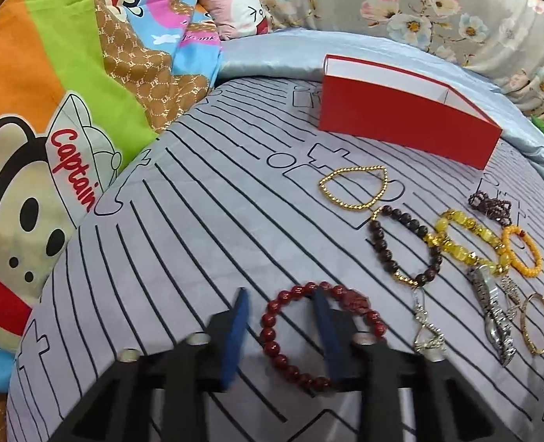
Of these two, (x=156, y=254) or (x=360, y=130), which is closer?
(x=156, y=254)

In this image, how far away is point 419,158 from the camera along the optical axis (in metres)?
0.22

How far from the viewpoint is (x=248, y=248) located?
14.7 centimetres

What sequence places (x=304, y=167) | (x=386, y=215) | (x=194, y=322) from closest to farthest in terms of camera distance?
(x=194, y=322) → (x=386, y=215) → (x=304, y=167)

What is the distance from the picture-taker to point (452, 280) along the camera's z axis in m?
0.13

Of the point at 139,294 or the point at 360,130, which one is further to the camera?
the point at 360,130

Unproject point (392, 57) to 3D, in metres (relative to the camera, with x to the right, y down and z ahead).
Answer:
(0.380, -0.536, 0.575)

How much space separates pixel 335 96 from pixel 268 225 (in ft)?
0.51

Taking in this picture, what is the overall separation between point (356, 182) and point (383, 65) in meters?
0.28

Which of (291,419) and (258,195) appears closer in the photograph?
(291,419)

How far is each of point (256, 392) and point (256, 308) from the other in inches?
1.79

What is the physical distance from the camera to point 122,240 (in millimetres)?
151

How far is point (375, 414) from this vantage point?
0.04m

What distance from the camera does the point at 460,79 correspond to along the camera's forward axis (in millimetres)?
625

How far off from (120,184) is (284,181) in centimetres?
15.2

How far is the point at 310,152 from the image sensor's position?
8.55 inches

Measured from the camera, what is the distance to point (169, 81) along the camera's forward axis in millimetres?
350

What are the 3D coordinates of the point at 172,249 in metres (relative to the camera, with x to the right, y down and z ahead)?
(-0.065, 0.018, 0.146)

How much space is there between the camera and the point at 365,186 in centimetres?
18.4

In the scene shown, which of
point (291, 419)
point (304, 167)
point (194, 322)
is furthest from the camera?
point (304, 167)

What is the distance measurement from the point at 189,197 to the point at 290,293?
0.11 meters

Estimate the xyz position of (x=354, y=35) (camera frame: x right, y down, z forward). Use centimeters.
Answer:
(36.3, -84.8, 80.1)
